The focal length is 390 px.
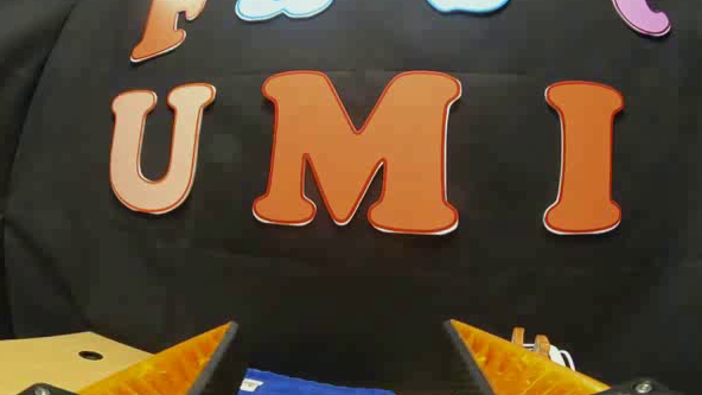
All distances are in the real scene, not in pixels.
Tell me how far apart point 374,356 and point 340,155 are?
15.83 inches

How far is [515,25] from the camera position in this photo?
0.624 m

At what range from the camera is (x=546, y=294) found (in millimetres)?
563

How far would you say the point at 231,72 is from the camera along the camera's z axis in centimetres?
74.1

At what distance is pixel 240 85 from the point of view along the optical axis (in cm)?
72.8

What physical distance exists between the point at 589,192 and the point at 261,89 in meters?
0.645

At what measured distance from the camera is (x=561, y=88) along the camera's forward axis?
587 millimetres

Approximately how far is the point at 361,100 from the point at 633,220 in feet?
1.804

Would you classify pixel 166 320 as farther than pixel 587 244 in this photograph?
Yes

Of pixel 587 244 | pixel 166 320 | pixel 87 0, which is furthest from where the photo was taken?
pixel 87 0

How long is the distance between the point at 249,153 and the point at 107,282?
0.484 meters

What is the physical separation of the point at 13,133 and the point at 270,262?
2.934ft

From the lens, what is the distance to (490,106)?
612 mm

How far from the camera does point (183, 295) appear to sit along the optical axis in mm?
691

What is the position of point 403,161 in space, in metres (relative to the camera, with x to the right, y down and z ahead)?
(0.088, -0.066, 0.629)

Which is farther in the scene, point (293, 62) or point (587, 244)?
point (293, 62)

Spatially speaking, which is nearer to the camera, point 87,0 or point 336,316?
point 336,316

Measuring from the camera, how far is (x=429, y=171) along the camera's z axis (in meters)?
0.618

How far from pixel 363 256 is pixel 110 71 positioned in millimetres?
857

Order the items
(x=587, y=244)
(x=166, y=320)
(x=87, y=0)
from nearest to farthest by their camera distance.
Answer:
(x=587, y=244) → (x=166, y=320) → (x=87, y=0)

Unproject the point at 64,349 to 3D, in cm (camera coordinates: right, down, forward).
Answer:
(-60.6, 39.3, 59.1)

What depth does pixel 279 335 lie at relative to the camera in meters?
0.650

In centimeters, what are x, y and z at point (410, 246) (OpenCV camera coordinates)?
(9.7, 9.1, 61.7)
